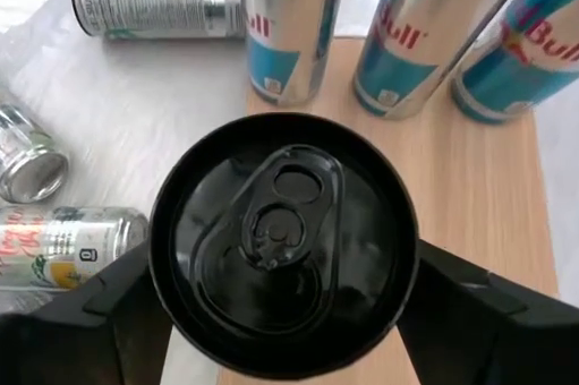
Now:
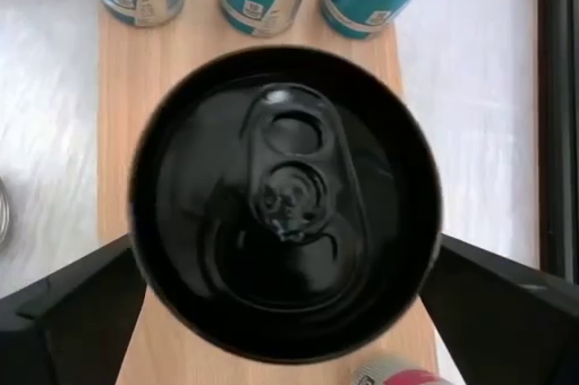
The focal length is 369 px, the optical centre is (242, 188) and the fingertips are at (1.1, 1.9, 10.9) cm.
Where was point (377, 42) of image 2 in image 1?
[514, 128]
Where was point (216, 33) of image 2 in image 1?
[349, 114]
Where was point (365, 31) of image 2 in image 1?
[500, 118]
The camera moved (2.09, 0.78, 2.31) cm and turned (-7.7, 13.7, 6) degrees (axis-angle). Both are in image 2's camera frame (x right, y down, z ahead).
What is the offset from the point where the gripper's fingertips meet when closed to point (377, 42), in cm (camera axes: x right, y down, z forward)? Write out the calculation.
In image 1: (514, 128)
Lens distortion: small
Without the rotation = (514, 128) rotated by (7.7, -13.7, -6) degrees = (394, 65)
Shift in y = 65 − 42 = 23 px
Pixels from centre = 65 − 188 = -123 px
Depth = (focal length × move down − pixels from centre × move ahead) / shift = (369 × 0.78 − (-123) × 2.31) / 23 = (287.82 − (-284.13)) / 23 = 571.95 / 23 = 24.9 cm
Right of the camera ≈ 9.2 cm
Down from the camera ≈ -10.0 cm
From the fingertips = (right, down, depth) − fingertips = (9.2, -10.0, 24.9) − (1.1, 1.9, 10.9) = (8.1, -11.9, 14.0) cm
Between the fingers? no
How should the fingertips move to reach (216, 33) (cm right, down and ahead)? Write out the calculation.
In image 1: (349, 114)
Lens distortion: small
Without the rotation = (349, 114) rotated by (7.7, -13.7, -6) degrees = (249, 58)
Shift in x = 249 − 216 = 33 px
Pixels from centre = 249 − 242 = 7 px
Depth = (focal length × move right − pixels from centre × move ahead) / shift = (369 × 2.09 − 7 × 2.31) / 33 = (771.21 − 16.17) / 33 = 755.04 / 33 = 22.9 cm
Right of the camera = (x − centre x) × depth / focal length = (216 − 242) × 22.9 / 369 = -1.6 cm
Down from the camera = (y − centre y) × depth / focal length = (33 − 188) × 22.9 / 369 = -9.6 cm
From the fingertips = (right, down, depth) − fingertips = (-1.6, -9.6, 22.9) − (1.1, 1.9, 10.9) = (-2.7, -11.5, 12.0) cm
Between the fingers? no
